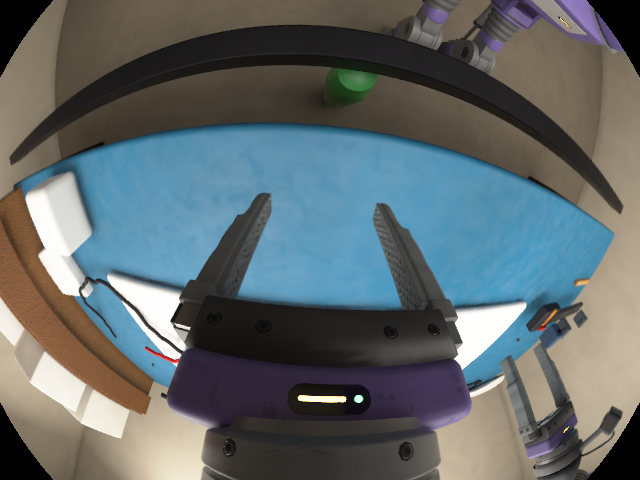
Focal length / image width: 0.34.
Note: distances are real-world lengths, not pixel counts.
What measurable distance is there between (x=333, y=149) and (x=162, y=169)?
276mm

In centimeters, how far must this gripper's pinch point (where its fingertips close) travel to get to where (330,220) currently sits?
16.3

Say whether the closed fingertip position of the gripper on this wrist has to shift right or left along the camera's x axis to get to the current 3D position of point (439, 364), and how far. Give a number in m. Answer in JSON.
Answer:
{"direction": "right", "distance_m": 0.031}

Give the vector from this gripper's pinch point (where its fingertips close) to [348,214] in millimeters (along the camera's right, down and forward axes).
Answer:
(40, -13, 156)

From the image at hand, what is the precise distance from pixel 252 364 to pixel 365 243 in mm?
320

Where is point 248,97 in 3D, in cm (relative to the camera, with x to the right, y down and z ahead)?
(-32.9, -65.5, 80.7)

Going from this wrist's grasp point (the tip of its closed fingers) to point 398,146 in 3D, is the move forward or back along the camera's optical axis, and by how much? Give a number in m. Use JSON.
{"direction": "forward", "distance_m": 0.095}

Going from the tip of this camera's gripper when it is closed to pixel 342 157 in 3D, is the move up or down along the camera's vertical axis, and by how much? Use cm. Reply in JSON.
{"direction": "up", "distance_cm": 8.4}

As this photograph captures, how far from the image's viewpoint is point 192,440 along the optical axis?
1102 millimetres

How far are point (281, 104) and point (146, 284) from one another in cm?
87.6

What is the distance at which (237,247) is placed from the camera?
10.1 cm

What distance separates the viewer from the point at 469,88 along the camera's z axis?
21.3cm

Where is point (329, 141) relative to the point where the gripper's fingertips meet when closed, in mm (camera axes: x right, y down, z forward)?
(10, -103, 95)

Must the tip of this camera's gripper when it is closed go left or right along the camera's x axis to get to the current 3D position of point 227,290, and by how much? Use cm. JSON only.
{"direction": "left", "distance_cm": 4.1}

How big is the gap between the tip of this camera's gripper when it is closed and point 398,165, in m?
0.17

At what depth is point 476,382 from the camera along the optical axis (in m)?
0.93

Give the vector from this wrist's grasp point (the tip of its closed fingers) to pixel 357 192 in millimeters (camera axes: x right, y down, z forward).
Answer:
(51, -42, 135)

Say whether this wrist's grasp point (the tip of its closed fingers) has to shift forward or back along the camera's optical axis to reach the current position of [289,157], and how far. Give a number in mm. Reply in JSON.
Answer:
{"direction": "forward", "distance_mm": 108}

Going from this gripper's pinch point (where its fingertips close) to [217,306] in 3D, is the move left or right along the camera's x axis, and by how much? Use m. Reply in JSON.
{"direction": "left", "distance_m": 0.034}

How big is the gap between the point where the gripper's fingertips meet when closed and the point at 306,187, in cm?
14.3
